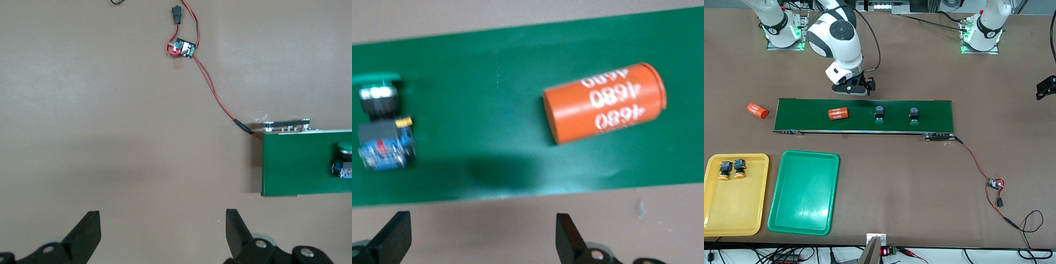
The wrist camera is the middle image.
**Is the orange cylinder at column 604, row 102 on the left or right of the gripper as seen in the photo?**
Right.

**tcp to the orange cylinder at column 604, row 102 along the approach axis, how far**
Roughly 2.4 centimeters.

